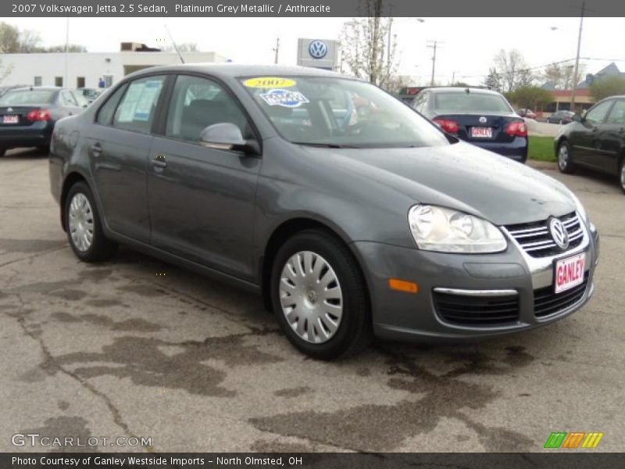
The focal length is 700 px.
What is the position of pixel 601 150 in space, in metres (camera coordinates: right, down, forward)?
(4.43, -1.29, 10.74)

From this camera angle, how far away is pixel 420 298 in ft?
11.1

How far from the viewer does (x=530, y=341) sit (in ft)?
13.3

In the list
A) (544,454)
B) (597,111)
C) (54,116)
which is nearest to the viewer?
(544,454)

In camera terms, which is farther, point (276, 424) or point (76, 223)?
point (76, 223)

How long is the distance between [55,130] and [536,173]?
4.00 metres

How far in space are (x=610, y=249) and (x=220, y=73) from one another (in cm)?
402

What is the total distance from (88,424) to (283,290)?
1.27m

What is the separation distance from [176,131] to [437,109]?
6.66 meters

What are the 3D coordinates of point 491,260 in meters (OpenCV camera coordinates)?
(0.85, 0.13, 3.35)

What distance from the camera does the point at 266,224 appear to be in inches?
154

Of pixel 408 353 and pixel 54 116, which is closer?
pixel 408 353

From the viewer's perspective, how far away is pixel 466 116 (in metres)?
10.2

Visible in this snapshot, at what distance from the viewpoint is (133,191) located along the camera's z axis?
4.92 m

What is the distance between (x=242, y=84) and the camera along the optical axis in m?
4.38

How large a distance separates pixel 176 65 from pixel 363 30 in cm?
2020

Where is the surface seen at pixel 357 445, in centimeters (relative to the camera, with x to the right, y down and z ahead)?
(18, 87, 288)

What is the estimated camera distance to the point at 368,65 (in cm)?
2481

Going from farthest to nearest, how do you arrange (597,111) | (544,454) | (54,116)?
(54,116), (597,111), (544,454)

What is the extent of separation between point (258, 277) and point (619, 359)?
2048mm

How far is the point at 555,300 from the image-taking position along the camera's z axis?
3615mm

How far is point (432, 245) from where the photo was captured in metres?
3.37

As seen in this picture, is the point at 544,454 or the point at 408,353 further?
the point at 408,353
